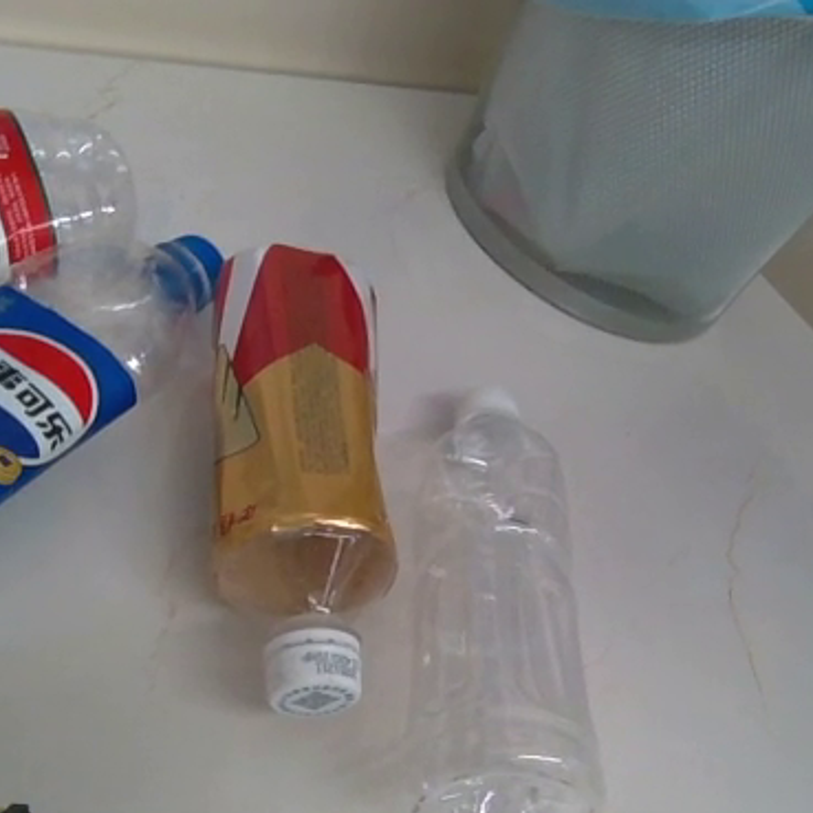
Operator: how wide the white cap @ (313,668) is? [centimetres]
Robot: 2.9
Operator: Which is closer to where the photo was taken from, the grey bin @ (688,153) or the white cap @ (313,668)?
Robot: white cap
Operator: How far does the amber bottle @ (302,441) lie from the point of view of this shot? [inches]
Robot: 11.3
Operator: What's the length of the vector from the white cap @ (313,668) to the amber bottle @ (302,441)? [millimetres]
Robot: 76
